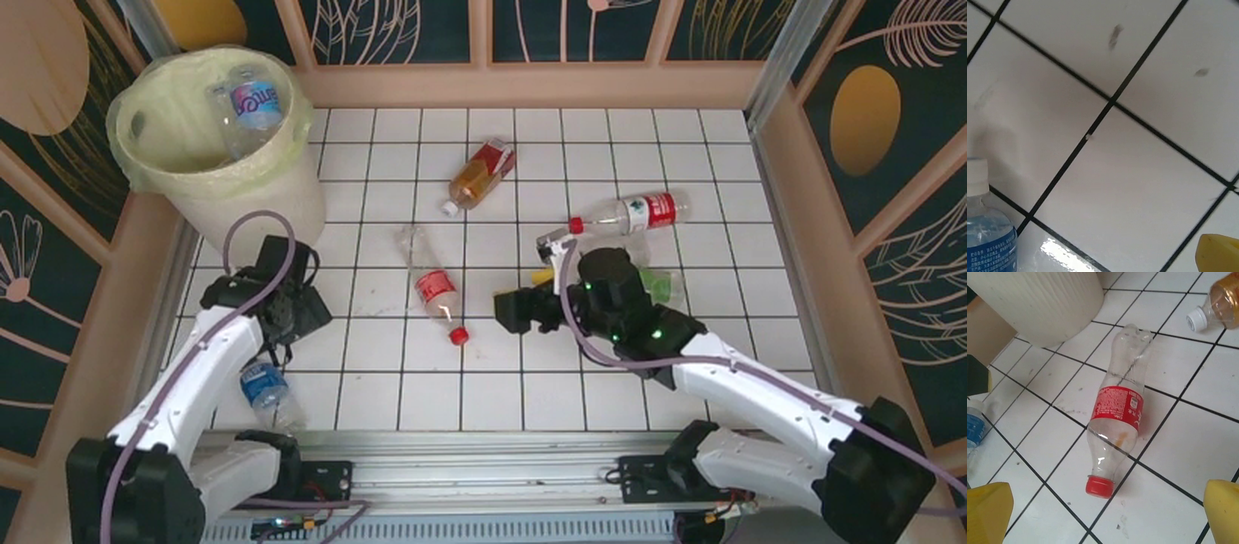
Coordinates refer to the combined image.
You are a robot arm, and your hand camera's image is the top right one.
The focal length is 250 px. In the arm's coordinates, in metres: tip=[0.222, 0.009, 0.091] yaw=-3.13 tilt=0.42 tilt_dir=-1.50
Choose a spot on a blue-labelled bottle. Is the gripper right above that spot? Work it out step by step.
Blue-labelled bottle: pixel (972, 254)
Going straight down, the gripper lands at: (1075, 196)
Error right in the picture ≈ -0.051 m
Error up in the picture ≈ -0.017 m
Picture right, in the arm's axes = (cos(yaw), sin(yaw)) = (cos(-3.13), sin(-3.13)) = (-1.000, -0.012)
Picture up, in the arm's axes = (-sin(yaw), cos(yaw)) = (0.012, -1.000)
Move = error right · picture right + error up · picture up = -0.051 · (-1.000, -0.012) + (-0.017) · (0.012, -1.000) = (0.051, 0.018) m
Target = tip + move = (0.222, 0.009) + (0.051, 0.018) = (0.273, 0.027) m
Length of the move = √(0.051² + 0.018²) = 0.054 m
Lined up (within 0.02 m)? 0.054 ≥ 0.02, so no
